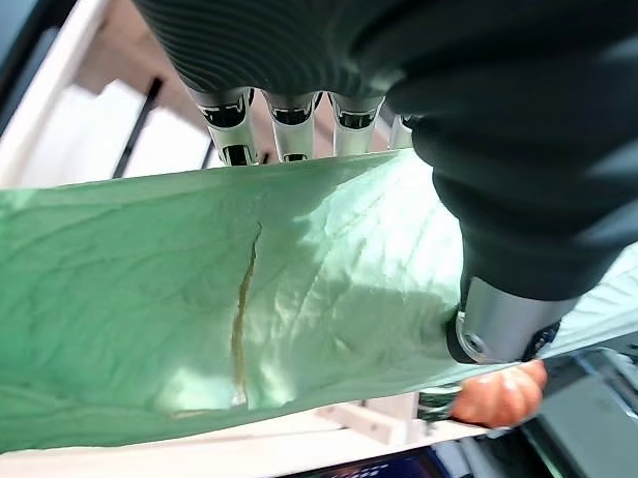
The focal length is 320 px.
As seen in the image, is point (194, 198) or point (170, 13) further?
point (194, 198)

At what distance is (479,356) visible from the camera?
90 millimetres

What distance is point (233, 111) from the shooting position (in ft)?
0.389

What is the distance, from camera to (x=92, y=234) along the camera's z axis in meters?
0.105

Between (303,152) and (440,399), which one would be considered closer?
(303,152)

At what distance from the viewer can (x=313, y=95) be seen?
11.2 centimetres

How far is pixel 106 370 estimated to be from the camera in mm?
94

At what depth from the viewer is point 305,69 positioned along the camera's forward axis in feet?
0.264

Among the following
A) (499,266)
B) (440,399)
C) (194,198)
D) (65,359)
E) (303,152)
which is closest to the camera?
(499,266)

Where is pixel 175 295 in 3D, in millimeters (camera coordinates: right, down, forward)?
(-46, 18, 104)

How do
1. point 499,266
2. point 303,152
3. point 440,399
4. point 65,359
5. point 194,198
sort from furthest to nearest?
point 440,399, point 303,152, point 194,198, point 65,359, point 499,266

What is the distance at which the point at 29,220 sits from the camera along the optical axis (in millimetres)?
101

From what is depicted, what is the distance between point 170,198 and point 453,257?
0.099 meters

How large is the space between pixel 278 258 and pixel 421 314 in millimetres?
51

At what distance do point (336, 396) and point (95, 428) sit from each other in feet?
0.235

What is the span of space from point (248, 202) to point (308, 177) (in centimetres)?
2.4

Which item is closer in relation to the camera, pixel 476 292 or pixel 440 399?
pixel 476 292

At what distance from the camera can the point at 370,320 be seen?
10.5cm

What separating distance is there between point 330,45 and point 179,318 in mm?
86

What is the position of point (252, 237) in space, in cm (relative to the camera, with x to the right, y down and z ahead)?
(-2.3, 0.0, 11.2)

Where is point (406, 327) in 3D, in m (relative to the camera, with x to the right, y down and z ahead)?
(0.029, 0.029, 0.105)

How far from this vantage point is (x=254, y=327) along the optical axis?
10.3 cm
